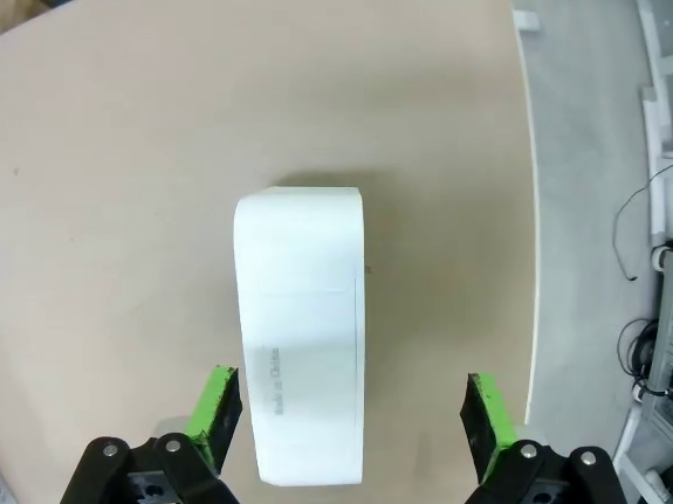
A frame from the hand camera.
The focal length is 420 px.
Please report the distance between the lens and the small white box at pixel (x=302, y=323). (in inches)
about 6.0 in
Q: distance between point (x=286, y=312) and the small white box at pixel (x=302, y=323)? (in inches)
about 0.3 in
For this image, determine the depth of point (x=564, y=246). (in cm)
about 110.4 cm
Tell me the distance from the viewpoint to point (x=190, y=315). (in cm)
about 22.8 cm
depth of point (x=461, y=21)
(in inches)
about 7.5 in
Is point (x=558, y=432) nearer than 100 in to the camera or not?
yes
